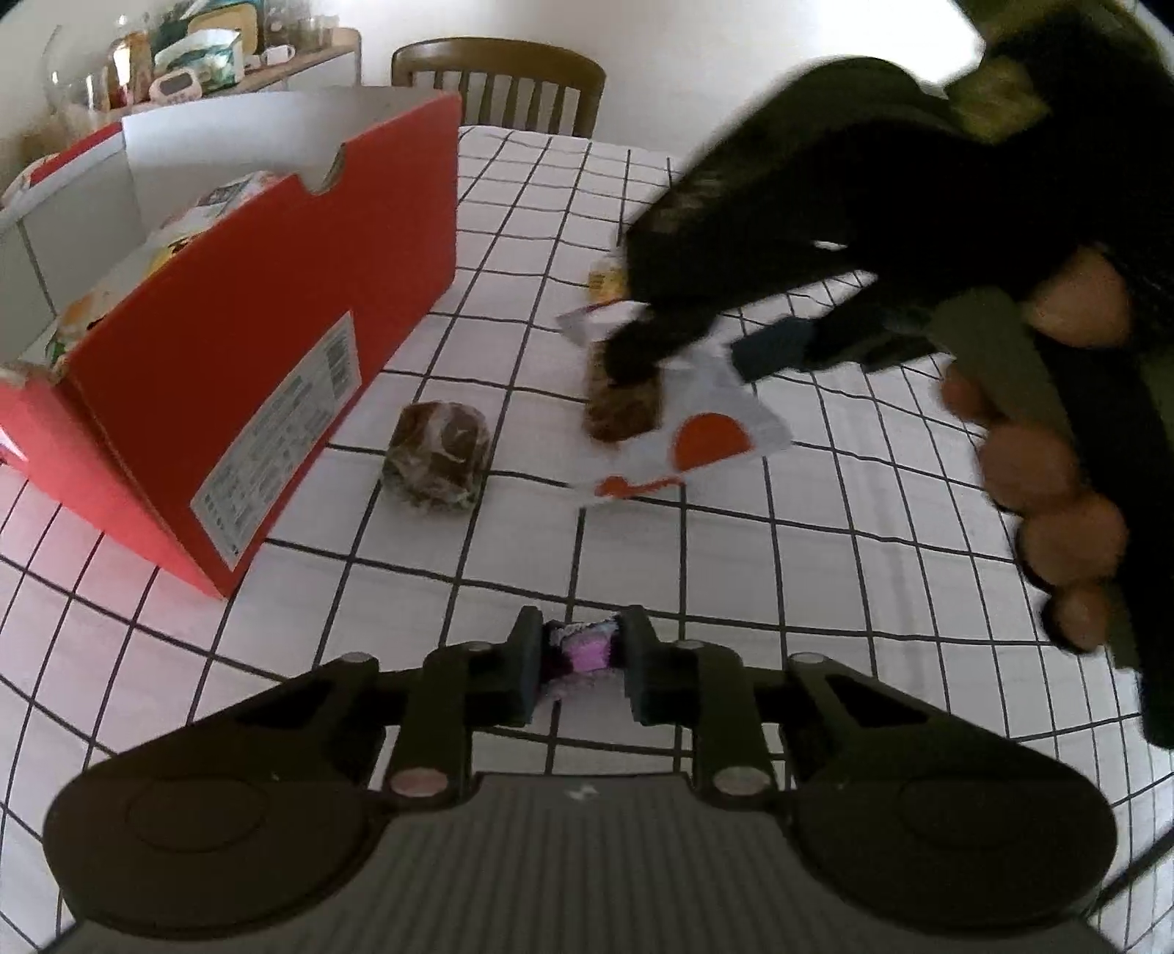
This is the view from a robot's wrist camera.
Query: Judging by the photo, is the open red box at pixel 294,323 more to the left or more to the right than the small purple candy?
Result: left
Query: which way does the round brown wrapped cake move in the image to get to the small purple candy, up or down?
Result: down
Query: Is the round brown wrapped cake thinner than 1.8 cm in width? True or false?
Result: False.
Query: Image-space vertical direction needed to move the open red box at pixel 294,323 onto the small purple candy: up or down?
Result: down
